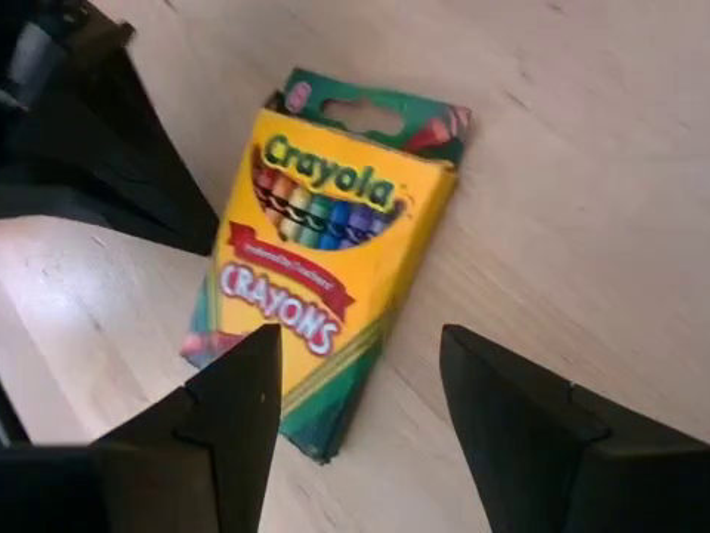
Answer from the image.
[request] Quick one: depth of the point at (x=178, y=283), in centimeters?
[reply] 19.3 centimeters, roughly.
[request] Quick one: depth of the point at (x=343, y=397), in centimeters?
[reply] 14.3 centimeters, roughly.
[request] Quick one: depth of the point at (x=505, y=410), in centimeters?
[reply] 7.9 centimeters, roughly.
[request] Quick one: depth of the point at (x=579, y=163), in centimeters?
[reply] 12.9 centimeters, roughly.
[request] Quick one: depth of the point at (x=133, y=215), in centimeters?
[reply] 15.9 centimeters, roughly.
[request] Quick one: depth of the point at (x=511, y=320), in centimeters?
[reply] 13.7 centimeters, roughly.
